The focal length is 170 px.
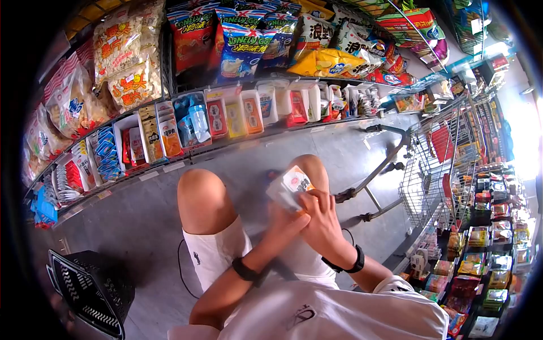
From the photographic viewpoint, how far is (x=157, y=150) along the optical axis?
22.16 inches

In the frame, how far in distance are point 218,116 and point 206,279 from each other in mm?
574

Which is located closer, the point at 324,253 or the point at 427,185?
the point at 324,253

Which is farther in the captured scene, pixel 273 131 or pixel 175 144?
pixel 273 131

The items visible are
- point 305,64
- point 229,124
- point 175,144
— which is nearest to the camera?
point 305,64

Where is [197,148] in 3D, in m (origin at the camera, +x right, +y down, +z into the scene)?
(-0.349, -0.106, 0.625)

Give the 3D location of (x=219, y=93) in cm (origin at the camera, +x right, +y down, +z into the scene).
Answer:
(-17.0, -21.2, 39.5)

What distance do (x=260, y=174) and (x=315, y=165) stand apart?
18.81 inches

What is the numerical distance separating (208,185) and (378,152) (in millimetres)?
1356

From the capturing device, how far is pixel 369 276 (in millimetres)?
332

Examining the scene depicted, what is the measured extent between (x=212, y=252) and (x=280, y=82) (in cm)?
65.6

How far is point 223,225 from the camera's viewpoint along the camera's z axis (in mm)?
339

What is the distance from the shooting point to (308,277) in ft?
1.408

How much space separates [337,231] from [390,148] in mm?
1393

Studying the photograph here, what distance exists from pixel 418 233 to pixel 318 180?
1590mm

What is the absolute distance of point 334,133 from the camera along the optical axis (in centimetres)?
108.4

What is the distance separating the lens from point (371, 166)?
1.207 m

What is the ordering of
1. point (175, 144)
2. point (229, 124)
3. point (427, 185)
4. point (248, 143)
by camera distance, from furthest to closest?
point (427, 185) > point (248, 143) > point (229, 124) > point (175, 144)

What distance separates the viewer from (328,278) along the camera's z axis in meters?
0.493

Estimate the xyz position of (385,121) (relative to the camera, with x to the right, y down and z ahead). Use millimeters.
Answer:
(904, -484, 1331)

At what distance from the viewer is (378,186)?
1255mm

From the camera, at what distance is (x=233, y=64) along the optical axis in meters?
0.375

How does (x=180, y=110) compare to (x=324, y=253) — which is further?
(x=180, y=110)
